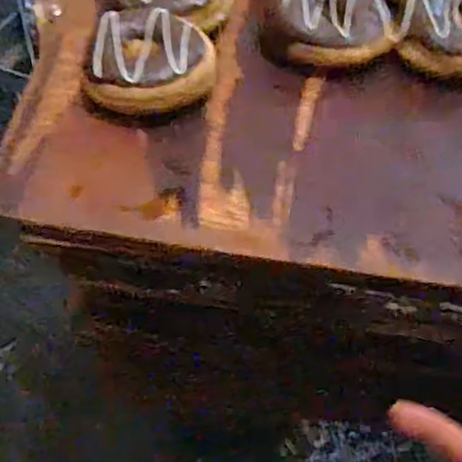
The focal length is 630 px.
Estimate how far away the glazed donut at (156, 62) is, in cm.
45.8
